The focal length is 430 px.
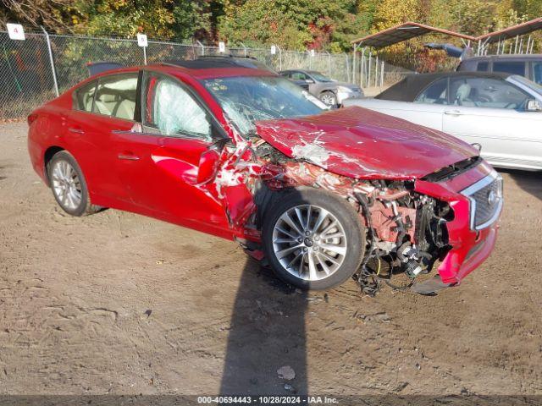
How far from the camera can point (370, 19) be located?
34.8 m

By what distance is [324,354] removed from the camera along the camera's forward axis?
2.63 metres

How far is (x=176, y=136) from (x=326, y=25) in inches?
1255

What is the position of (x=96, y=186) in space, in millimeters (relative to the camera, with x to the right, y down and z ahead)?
(-1785, -169, 4363)

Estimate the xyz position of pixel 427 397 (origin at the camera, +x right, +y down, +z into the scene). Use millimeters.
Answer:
(842, 1052, 2303)

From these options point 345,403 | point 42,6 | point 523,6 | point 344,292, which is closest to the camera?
point 345,403

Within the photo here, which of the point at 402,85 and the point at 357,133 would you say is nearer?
the point at 357,133

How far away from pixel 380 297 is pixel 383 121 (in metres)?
1.56

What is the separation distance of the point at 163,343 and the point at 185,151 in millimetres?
1543

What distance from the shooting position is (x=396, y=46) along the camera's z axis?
32.5 m

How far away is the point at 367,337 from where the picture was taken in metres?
2.78

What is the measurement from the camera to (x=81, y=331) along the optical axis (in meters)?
2.85

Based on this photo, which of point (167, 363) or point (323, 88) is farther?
point (323, 88)

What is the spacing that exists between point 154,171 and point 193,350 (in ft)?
5.55

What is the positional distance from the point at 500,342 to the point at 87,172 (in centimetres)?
391

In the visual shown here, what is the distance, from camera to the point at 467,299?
3.25 meters

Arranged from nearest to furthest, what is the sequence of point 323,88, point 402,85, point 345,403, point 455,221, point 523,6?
point 345,403
point 455,221
point 402,85
point 323,88
point 523,6

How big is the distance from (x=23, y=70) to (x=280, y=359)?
509 inches

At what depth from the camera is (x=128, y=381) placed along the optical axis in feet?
7.89

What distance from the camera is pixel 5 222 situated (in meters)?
4.66

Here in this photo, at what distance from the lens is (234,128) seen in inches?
134

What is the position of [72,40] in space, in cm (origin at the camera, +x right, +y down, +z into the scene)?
(-607, -498, 1305)

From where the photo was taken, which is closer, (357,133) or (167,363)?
(167,363)
